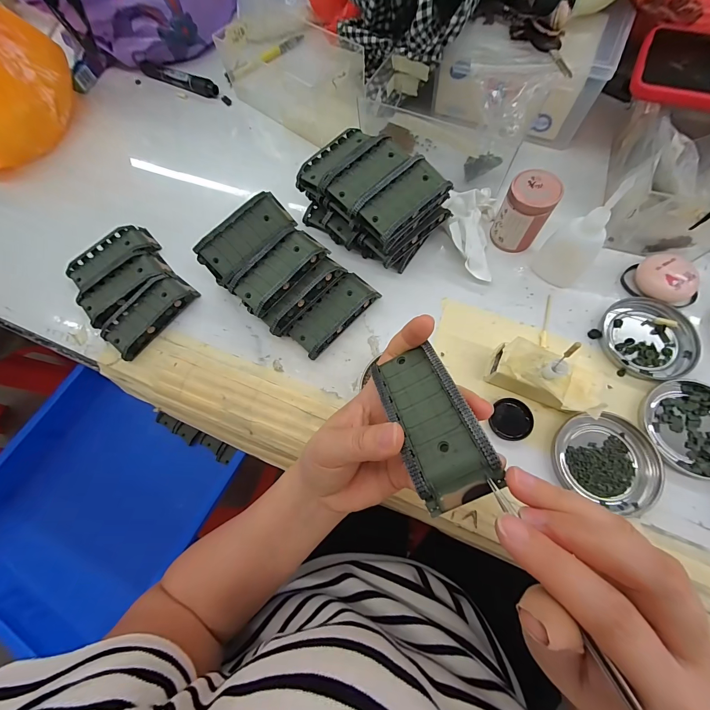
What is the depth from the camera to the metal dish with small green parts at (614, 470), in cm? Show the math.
Opposite edges: (555, 435), (662, 490)
Real size across the view ≈ 9.9 cm
Apparent size = √((662 - 555)² + (490 - 435)²) = 120 px
Focal length ≈ 320 px
Distance from the camera = focal length · real size / apparent size = 320 · 9.9 / 120 = 26.4 cm
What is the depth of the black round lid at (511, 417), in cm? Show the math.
Opposite edges: (488, 420), (534, 420)
Real size across the view ≈ 4.0 cm
Apparent size = 534 - 488 = 46 px
Distance from the camera = focal length · real size / apparent size = 320 · 4.0 / 46 = 27.8 cm
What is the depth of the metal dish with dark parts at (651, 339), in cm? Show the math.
Opposite edges: (589, 336), (699, 337)
Real size across the view ≈ 10.1 cm
Apparent size = √((699 - 589)² + (337 - 336)²) = 110 px
Distance from the camera = focal length · real size / apparent size = 320 · 10.1 / 110 = 29.4 cm
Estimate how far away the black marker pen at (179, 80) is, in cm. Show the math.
Opposite edges: (140, 64), (219, 92)
Real size across the view ≈ 12.4 cm
Apparent size = √((219 - 140)² + (92 - 64)²) = 84 px
Distance from the camera = focal length · real size / apparent size = 320 · 12.4 / 84 = 47.2 cm
